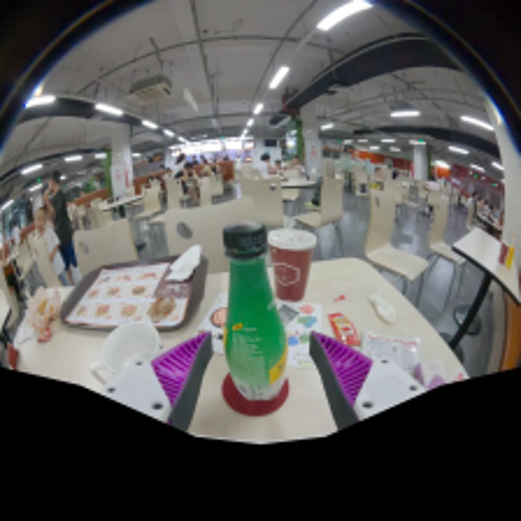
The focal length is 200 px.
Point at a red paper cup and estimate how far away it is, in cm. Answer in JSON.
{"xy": [291, 261], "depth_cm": 35.0}
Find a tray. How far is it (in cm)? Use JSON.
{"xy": [129, 296], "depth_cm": 40.4}
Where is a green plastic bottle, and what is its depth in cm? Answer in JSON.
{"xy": [252, 326], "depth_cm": 13.0}
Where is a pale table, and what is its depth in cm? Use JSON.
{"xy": [350, 291], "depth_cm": 41.3}
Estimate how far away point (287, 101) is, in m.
4.691
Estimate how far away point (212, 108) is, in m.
4.824
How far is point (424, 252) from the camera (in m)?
2.143
